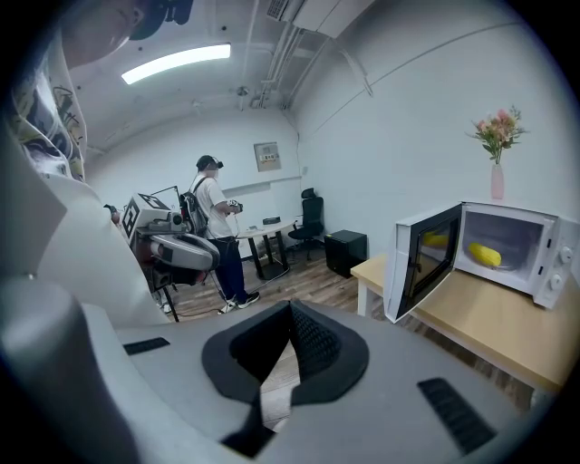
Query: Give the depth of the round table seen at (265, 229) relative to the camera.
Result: About 175.6 cm.
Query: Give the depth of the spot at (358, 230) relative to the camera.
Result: About 176.2 cm.
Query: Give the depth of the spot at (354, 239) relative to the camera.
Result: About 153.8 cm.
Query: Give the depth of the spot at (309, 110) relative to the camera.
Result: About 187.2 cm.
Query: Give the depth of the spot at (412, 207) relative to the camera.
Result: About 100.2 cm.
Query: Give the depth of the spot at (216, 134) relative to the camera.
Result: About 203.7 cm.
